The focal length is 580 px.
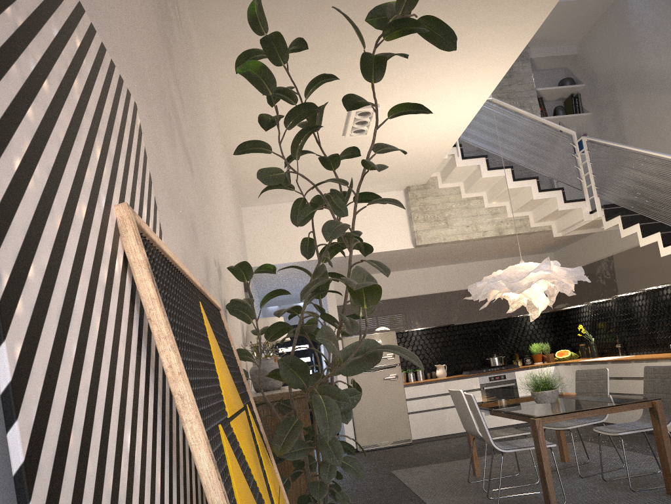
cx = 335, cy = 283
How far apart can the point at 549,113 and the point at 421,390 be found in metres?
4.64

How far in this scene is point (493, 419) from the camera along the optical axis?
8892mm

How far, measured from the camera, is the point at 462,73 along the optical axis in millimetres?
4879

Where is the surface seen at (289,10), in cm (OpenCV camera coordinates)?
(-30, -175, 371)

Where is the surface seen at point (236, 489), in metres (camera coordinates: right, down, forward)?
(-0.20, 0.41, 1.16)

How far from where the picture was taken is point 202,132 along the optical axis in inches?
134

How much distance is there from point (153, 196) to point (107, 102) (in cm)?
35

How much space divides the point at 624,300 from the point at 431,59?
17.2 feet

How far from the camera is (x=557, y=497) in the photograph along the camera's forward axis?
4.66 metres

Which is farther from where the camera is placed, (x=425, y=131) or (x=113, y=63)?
(x=425, y=131)

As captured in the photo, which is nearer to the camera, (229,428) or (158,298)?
(158,298)

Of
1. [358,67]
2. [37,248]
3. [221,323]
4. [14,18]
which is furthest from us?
[358,67]

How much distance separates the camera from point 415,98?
5228 millimetres

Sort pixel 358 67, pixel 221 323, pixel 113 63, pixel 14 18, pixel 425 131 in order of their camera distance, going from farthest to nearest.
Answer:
pixel 425 131, pixel 358 67, pixel 221 323, pixel 113 63, pixel 14 18

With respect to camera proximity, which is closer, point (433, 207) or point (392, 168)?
point (392, 168)

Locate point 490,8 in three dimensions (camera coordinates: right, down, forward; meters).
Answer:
(1.07, -1.89, 4.00)

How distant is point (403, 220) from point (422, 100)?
277 cm

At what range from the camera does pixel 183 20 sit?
10.2ft

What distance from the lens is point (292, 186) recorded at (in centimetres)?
299

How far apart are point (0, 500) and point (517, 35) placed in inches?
183

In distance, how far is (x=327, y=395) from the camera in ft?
7.43

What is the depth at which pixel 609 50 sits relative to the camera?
7796 millimetres

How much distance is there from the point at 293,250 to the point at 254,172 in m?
1.50
